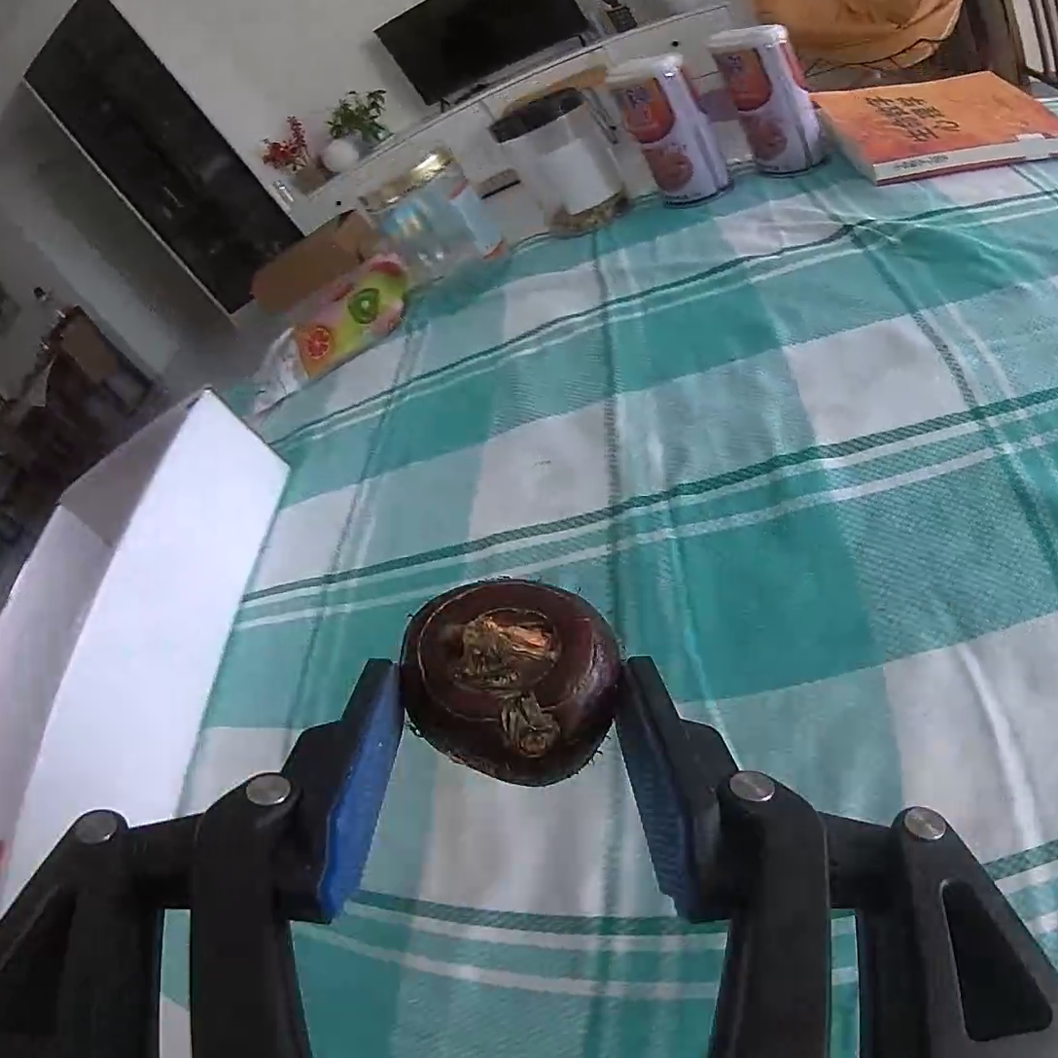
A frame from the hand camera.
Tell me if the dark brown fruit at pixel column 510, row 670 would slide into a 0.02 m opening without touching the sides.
no
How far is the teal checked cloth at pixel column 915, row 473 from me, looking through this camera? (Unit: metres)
0.199 m
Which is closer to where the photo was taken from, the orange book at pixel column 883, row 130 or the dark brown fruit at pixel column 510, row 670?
the dark brown fruit
